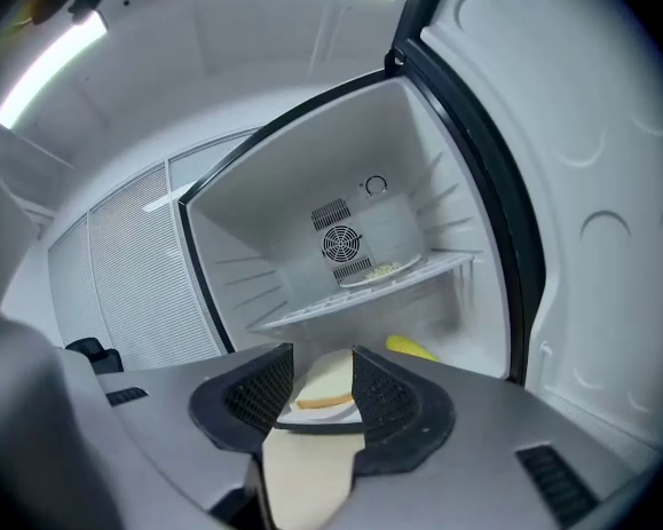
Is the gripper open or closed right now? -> It's open, with a clear gap between the two black jaws.
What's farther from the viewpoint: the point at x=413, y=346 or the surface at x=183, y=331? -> surface at x=183, y=331
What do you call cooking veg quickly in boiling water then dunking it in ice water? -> Blanching
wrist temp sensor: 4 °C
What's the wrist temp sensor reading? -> 4 °C
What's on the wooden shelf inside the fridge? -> The shelf is a white rack, not wood, and it has a plate on it with some pale yellowish food.
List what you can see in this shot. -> An open mini fridge with a fan, vents, a knob and a white rack, a plate of pale food, a yellow object, a slice of bread-like food on a white plate, the gripper, window blinds and a ceiling light.
